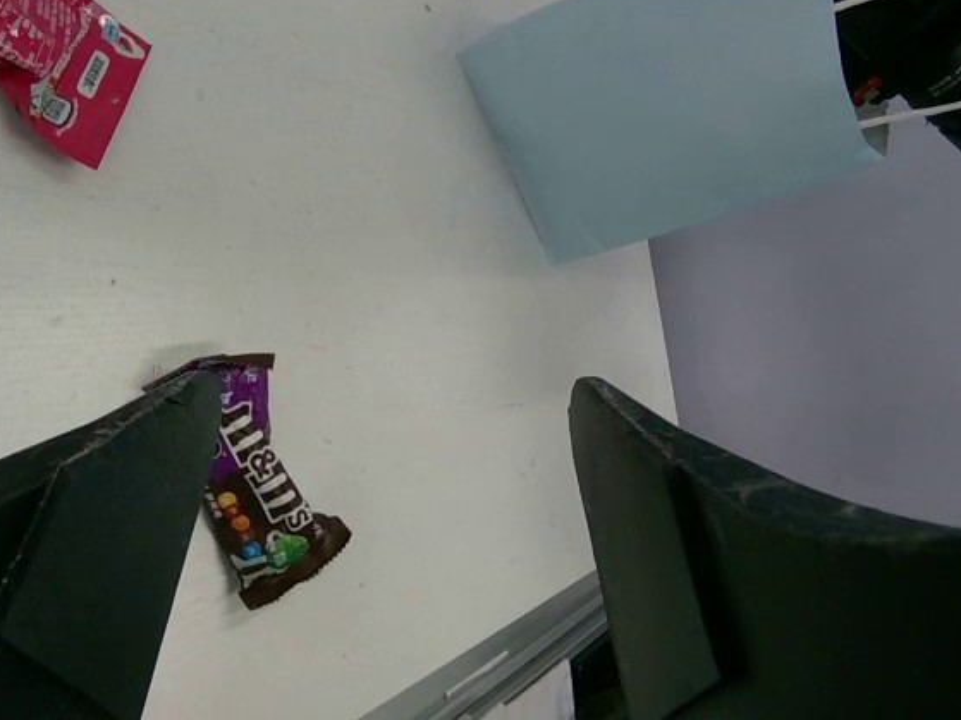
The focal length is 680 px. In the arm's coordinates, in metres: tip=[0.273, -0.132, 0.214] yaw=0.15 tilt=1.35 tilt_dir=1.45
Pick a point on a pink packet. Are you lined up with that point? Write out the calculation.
Pink packet: pixel (12, 19)
Spot straight below the gripper: (29, 457)
Offset right in the picture ≈ -0.050 m
Offset up in the picture ≈ 0.165 m
Picture right, in the arm's axes = (cos(yaw), sin(yaw)) = (cos(0.15), sin(0.15)) = (0.989, 0.149)
Picture up, in the arm's axes = (-sin(yaw), cos(yaw)) = (-0.149, 0.989)
Move = offset right × picture right + offset up × picture up = -0.050 × (0.989, 0.149) + 0.165 × (-0.149, 0.989) = (-0.074, 0.156) m
New position = tip + move = (0.273, -0.132) + (-0.074, 0.156) = (0.199, 0.024) m
Distance to move = √((-0.074)² + 0.156²) = 0.173 m
Lined up (within 0.02 m)? 0.173 ≥ 0.02, so no
